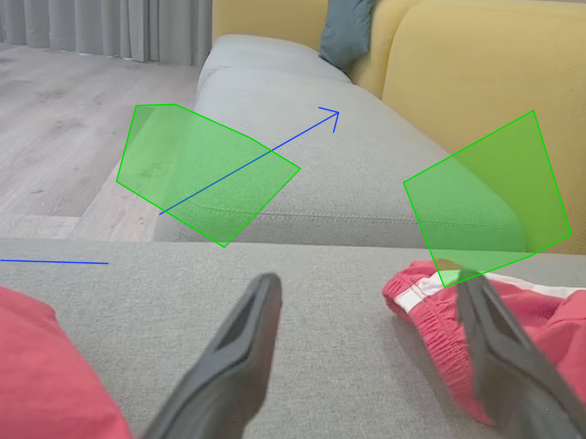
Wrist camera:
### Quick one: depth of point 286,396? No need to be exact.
26cm, roughly.

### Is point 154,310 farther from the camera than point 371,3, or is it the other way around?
Point 371,3 is the more distant one.

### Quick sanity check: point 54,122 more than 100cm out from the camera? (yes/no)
yes

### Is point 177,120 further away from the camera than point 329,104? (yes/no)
yes

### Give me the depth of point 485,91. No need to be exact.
Around 91cm.

